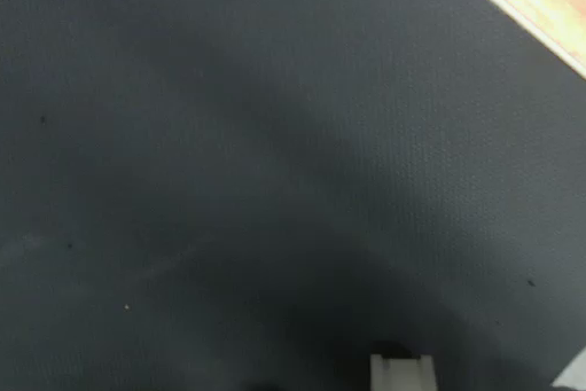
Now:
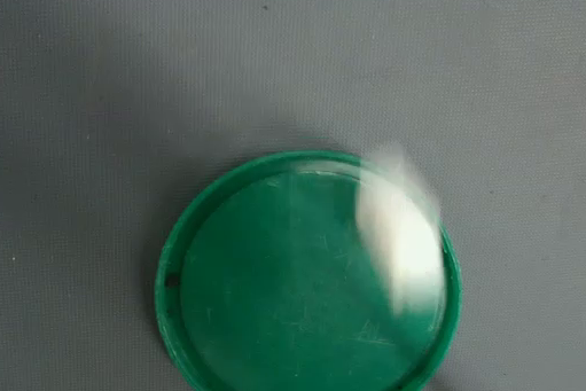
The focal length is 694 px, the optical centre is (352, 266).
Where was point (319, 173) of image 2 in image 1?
out of view
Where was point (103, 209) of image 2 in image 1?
out of view
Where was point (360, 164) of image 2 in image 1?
out of view
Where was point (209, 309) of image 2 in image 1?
out of view
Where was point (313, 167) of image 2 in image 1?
out of view
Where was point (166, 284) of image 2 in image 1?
out of view
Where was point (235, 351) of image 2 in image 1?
out of view
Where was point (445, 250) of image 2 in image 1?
out of view
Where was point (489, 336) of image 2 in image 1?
out of view
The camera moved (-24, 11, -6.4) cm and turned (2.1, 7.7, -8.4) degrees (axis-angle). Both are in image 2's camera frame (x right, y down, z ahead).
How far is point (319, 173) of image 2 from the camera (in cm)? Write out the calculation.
Same point in image 1: out of view, so can't triangulate
Depth ~ 19.2 cm
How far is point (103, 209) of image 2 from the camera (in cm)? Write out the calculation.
Same point in image 1: out of view, so can't triangulate
Depth ~ 19.4 cm
